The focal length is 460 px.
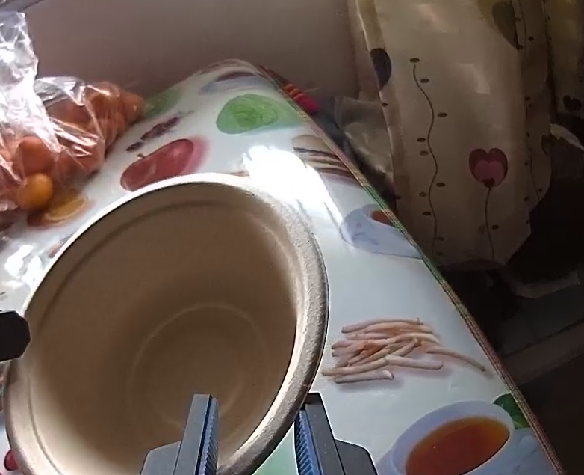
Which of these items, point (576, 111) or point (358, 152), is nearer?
point (358, 152)

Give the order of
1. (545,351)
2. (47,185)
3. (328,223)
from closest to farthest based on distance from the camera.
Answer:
1. (328,223)
2. (47,185)
3. (545,351)

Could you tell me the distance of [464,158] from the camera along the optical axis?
1.468 ft

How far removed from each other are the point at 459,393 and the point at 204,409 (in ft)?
0.46

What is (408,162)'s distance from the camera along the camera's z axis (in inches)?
18.59

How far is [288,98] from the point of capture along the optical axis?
506 mm

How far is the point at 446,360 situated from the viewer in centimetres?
21.3

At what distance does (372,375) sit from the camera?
0.21m

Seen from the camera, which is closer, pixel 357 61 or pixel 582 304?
pixel 582 304

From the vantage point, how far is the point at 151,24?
58.9 cm

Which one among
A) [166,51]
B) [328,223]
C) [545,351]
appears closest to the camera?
[328,223]

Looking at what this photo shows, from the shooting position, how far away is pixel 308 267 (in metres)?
0.14

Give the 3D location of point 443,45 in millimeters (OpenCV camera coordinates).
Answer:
(148, -188, 404)

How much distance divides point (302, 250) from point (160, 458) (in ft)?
0.25

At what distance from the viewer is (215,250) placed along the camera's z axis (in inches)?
7.22

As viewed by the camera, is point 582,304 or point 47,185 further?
point 582,304

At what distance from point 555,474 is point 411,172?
357 mm

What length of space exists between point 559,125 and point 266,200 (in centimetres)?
77.2

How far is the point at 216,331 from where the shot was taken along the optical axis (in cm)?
18.5

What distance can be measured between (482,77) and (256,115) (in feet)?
0.74

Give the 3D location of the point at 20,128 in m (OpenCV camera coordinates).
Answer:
(-0.286, -0.125, 0.423)

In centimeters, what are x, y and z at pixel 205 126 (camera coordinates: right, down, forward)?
(-8.7, -11.6, 46.4)

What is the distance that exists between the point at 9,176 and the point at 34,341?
0.33m
